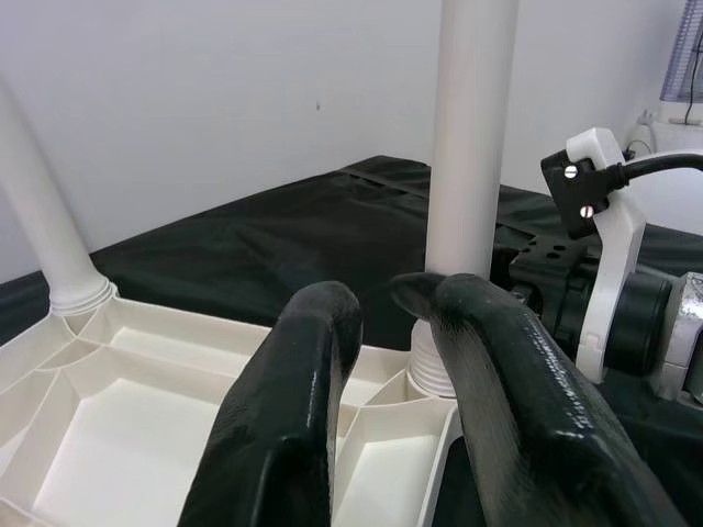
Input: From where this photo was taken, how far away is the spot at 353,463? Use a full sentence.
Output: From the viewpoint of this photo, the spot at 353,463 is 260 mm away.
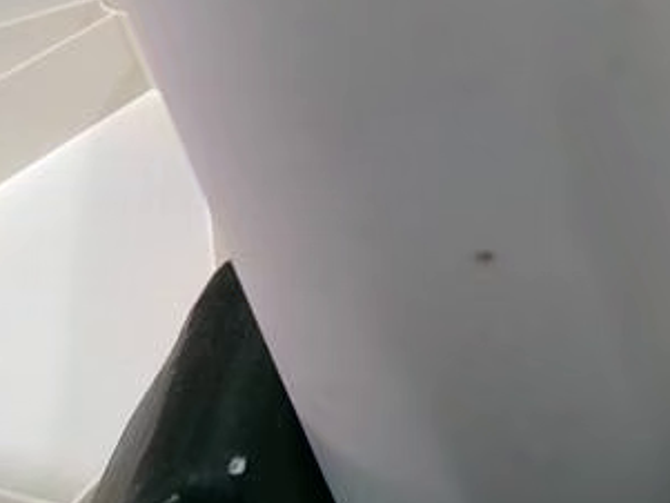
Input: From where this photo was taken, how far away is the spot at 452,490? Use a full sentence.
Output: From the viewpoint of this photo, the spot at 452,490 is 62 mm away.
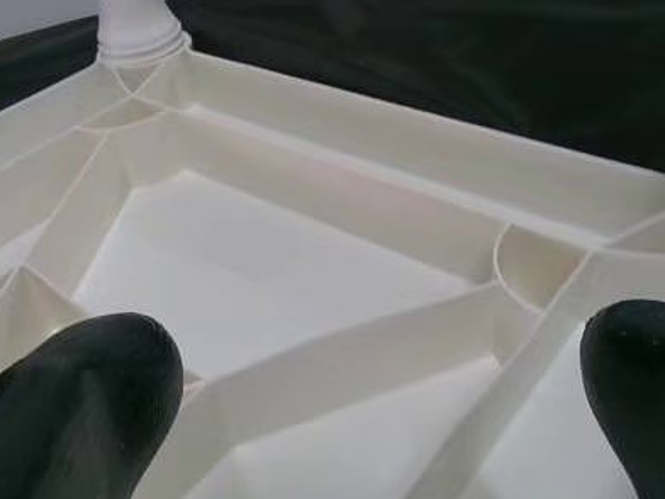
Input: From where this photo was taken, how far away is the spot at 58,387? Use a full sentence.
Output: From the viewpoint of this photo, the spot at 58,387 is 73 mm away.
